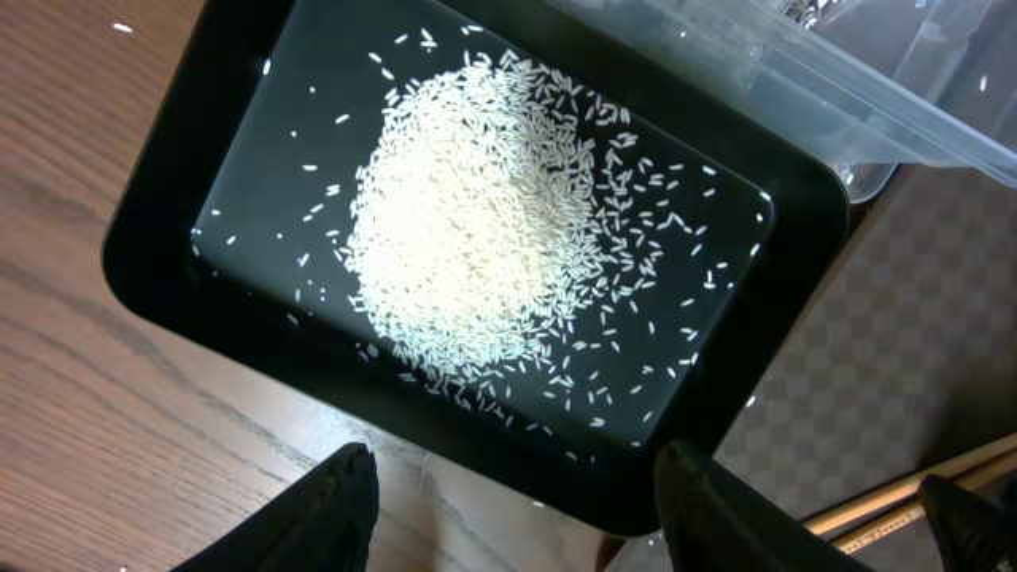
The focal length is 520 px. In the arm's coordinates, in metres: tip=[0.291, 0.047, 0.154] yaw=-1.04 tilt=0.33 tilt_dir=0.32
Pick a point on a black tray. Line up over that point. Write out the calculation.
Black tray: pixel (216, 294)
Spot straight below the gripper: (486, 310)
Error right in the picture ≈ -0.130 m
Error up in the picture ≈ 0.008 m
Picture right, in the arm's axes = (cos(yaw), sin(yaw)) = (cos(-1.04), sin(-1.04)) = (0.506, -0.862)
Picture up, in the arm's axes = (-sin(yaw), cos(yaw)) = (0.862, 0.506)
Move = error right × picture right + error up × picture up = -0.130 × (0.506, -0.862) + 0.008 × (0.862, 0.506) = (-0.059, 0.116) m
New position = tip + move = (0.291, 0.047) + (-0.059, 0.116) = (0.232, 0.163) m
Length of the move = √((-0.059)² + 0.116²) = 0.130 m
Lined up before the move (within 0.02 m)? 0.130 ≥ 0.02, so no
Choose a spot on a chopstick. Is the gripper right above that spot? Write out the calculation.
Chopstick: pixel (866, 506)
Spot straight below the gripper: (486, 310)
Error right in the picture ≈ 0.214 m
Error up in the picture ≈ -0.111 m
Picture right, in the arm's axes = (cos(yaw), sin(yaw)) = (cos(-1.04), sin(-1.04)) = (0.506, -0.862)
Picture up, in the arm's axes = (-sin(yaw), cos(yaw)) = (0.862, 0.506)
Move = error right × picture right + error up × picture up = 0.214 × (0.506, -0.862) + (-0.111) × (0.862, 0.506) = (0.013, -0.241) m
New position = tip + move = (0.291, 0.047) + (0.013, -0.241) = (0.304, -0.194) m
Length of the move = √(0.013² + (-0.241)²) = 0.241 m
Lined up (within 0.02 m)? 0.241 ≥ 0.02, so no
